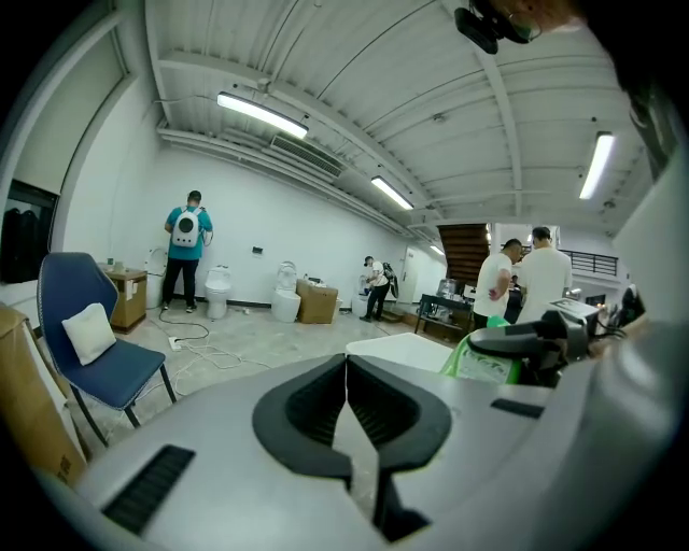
- which nearer the spot at pixel [371, 318] vs the spot at pixel [412, 304]: spot at pixel [371, 318]
- distance from the spot at pixel [431, 248] to the spot at pixel [230, 185] (feet): 23
- depth reading for the spot at pixel [239, 215] (feet): 8
- depth offset the spot at pixel [430, 242] relative to the spot at pixel [230, 185] (feet): 10
- camera depth of the spot at pixel [263, 295] (feet): 10
- the spot at pixel [431, 248] camera range (feet): 21
